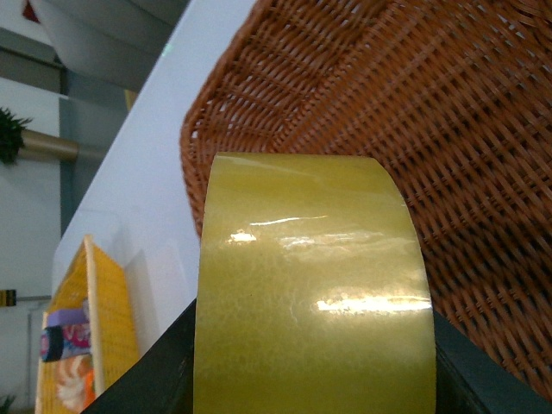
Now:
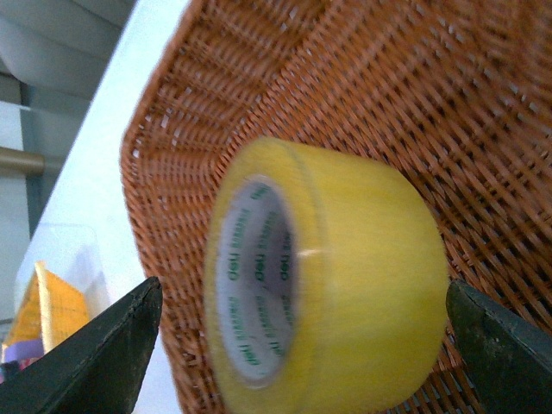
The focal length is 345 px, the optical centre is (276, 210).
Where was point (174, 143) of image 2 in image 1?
[230, 127]
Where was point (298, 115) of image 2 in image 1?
[354, 104]
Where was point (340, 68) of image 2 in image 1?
[398, 61]
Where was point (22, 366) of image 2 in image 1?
[66, 332]
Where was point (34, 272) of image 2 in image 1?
[81, 245]
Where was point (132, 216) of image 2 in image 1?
[190, 191]
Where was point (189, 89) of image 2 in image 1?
[250, 76]
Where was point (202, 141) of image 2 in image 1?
[256, 126]
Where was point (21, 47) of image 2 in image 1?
[72, 37]
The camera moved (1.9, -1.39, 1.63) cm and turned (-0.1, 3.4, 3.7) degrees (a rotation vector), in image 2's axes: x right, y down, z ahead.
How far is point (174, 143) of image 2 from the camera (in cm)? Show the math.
Same point in image 1: (230, 127)
Lens distortion: small
With the camera's turn undone = (230, 127) rotated by (0.1, -3.4, -3.7) degrees = (204, 129)
Shift in x = 204 - 174 = 30 px
Pixels from centre = 204 - 276 = -72 px
Depth = (focal length * move right - pixels from centre * move ahead) / shift = (345 * 1.9 - (-72) * 1.63) / 30 = (655.5 - (-117.36)) / 30 = 772.86 / 30 = 25.8 cm
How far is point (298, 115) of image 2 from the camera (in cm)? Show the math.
Same point in image 1: (354, 104)
Lens distortion: small
With the camera's turn undone = (354, 104) rotated by (0.1, -3.4, -3.7) degrees = (326, 100)
Shift in x = 326 - 298 = 28 px
Pixels from centre = 326 - 276 = 50 px
Depth = (focal length * move right - pixels from centre * move ahead) / shift = (345 * 1.9 - 50 * 1.63) / 28 = (655.5 - 81.5) / 28 = 574 / 28 = 20.5 cm
